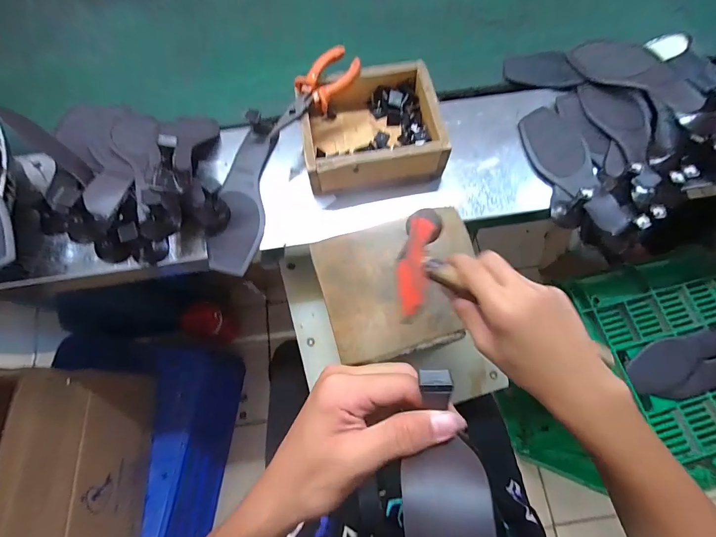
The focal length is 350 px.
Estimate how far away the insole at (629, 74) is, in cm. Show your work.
Opposite edges: (567, 53), (704, 104)
True size across the line of sight: about 21.0 cm
Size in the image = sqrt((704 - 567)^2 + (104 - 53)^2) = 146 px
Distance from the camera = focal length * true size / size in the image = 350 * 21.0 / 146 = 50.3 cm
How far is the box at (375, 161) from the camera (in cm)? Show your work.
Opposite edges: (302, 152), (447, 130)
True size across the line of sight: about 20.0 cm
Size in the image = sqrt((447 - 302)^2 + (152 - 130)^2) = 147 px
Distance from the camera = focal length * true size / size in the image = 350 * 20.0 / 147 = 47.6 cm
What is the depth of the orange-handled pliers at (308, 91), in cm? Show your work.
Opposite edges: (343, 46), (269, 138)
True size across the line of sight: about 15.0 cm
Size in the image = sqrt((343 - 269)^2 + (138 - 46)^2) = 118 px
Distance from the camera = focal length * true size / size in the image = 350 * 15.0 / 118 = 44.5 cm
